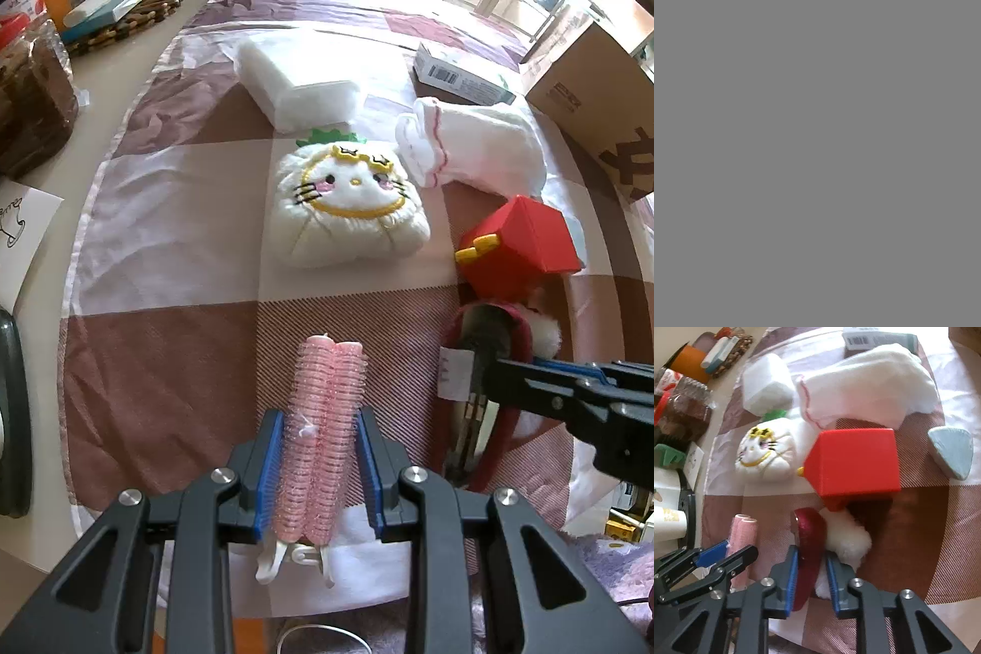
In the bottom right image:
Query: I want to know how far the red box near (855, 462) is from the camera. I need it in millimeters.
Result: In camera coordinates, the red box near (855, 462) has a depth of 91 millimeters.
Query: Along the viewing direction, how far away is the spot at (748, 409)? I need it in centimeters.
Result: Measured from the camera, the spot at (748, 409) is 17.6 centimeters away.
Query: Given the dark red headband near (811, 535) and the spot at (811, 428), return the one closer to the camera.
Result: Weighing the dark red headband near (811, 535) against the spot at (811, 428) for camera distance, the nearer is the dark red headband near (811, 535).
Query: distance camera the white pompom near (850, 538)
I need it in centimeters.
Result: The white pompom near (850, 538) appears at a camera distance of 10.5 centimeters.
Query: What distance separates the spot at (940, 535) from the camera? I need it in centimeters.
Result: The spot at (940, 535) sits 10.4 centimeters from the camera.
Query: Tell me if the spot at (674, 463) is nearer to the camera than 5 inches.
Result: no
